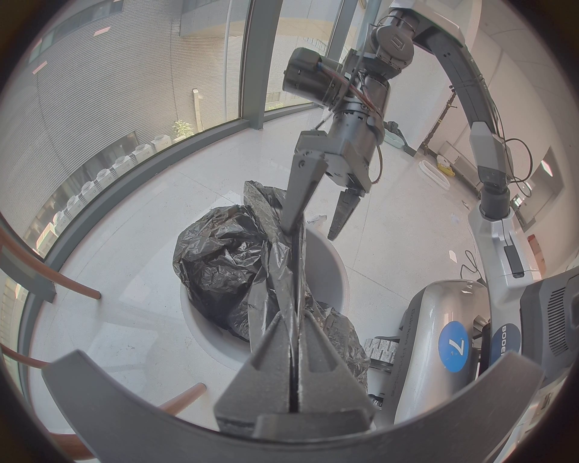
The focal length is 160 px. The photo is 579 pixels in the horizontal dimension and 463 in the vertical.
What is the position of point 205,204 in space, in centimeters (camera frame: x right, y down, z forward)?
(-31.3, -10.2, 54.1)

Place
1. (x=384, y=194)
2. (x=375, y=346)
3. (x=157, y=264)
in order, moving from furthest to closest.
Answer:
(x=384, y=194) > (x=157, y=264) > (x=375, y=346)

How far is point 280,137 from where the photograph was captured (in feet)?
3.149

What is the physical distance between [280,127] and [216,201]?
2.888 ft

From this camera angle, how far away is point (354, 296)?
44.1 cm

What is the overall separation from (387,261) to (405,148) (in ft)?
6.020

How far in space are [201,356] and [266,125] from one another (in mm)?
1350

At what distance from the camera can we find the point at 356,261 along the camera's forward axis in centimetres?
51.2

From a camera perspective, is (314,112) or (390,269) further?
(314,112)

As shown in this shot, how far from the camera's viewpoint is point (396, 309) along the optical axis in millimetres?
432

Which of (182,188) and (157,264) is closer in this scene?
(157,264)

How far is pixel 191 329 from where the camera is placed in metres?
0.146

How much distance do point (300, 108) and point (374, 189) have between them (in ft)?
4.394

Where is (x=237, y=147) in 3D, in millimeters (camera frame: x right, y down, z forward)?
(-296, -478, 802)

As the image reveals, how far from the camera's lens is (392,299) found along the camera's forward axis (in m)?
0.450

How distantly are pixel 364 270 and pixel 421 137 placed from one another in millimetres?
2089

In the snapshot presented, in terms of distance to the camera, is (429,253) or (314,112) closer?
(429,253)

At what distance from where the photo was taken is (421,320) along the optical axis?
0.223m

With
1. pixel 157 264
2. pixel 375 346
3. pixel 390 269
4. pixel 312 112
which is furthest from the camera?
pixel 312 112

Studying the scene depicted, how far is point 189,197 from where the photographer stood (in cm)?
54.5

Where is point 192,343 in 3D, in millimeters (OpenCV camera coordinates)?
(-237, 276, 297)

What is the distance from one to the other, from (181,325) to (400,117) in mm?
3110

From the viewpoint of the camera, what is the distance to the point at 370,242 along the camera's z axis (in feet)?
1.873
